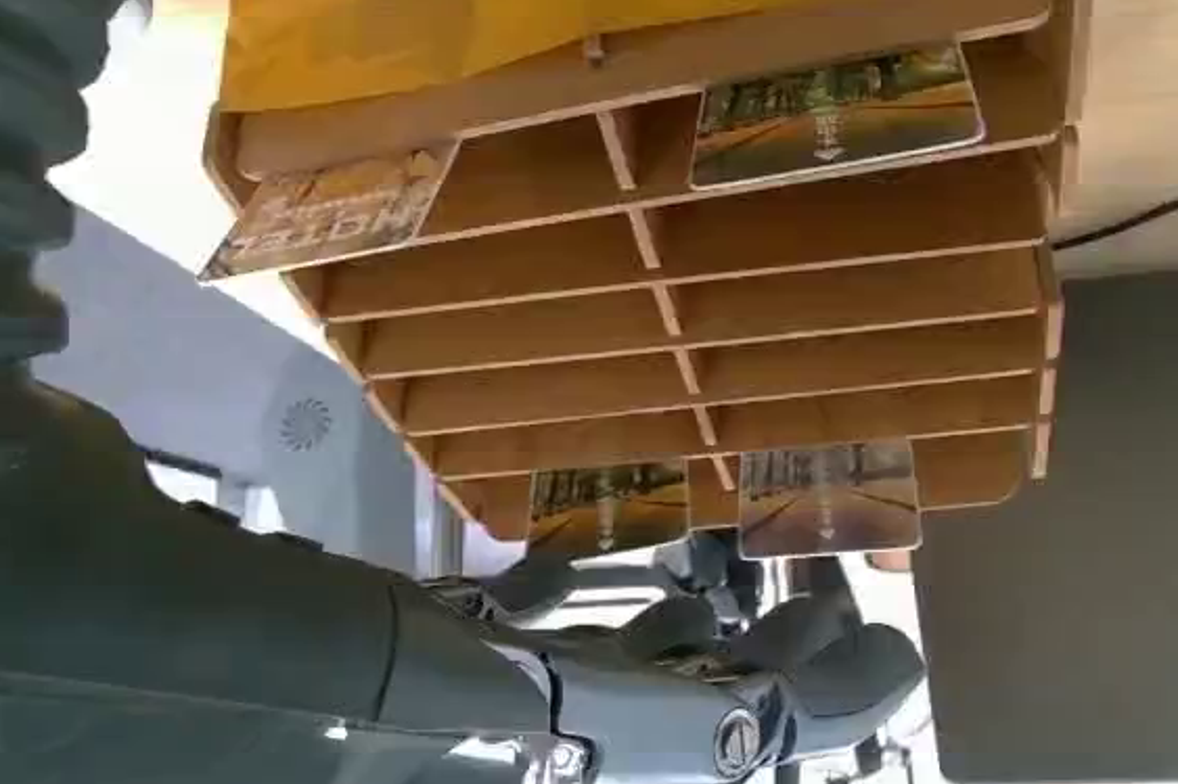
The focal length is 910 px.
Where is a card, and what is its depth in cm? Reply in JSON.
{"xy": [873, 107], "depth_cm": 18.3}
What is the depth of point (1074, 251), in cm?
43.7
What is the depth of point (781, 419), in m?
0.297
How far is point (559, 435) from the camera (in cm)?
31.3
